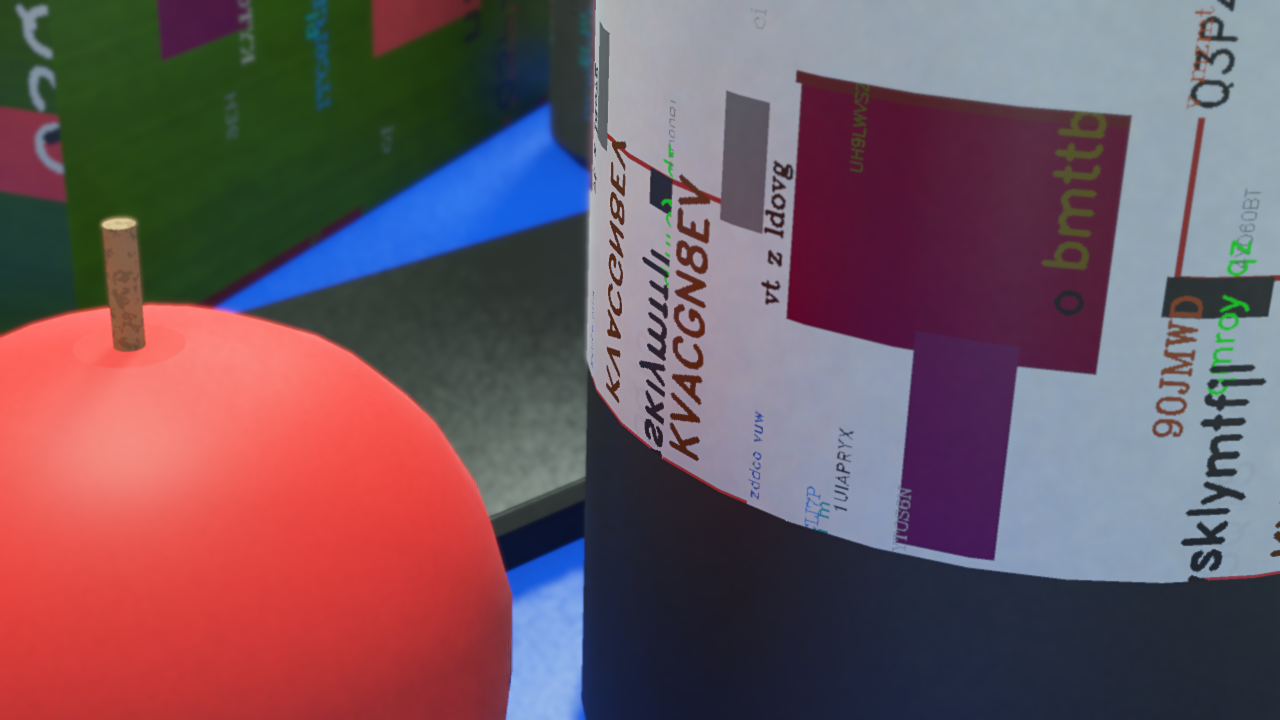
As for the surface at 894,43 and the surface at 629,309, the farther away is the surface at 629,309.
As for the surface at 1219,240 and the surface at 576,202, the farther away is the surface at 576,202.
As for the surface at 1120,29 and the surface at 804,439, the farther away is the surface at 804,439.
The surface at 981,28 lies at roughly 13.5 cm from the camera.
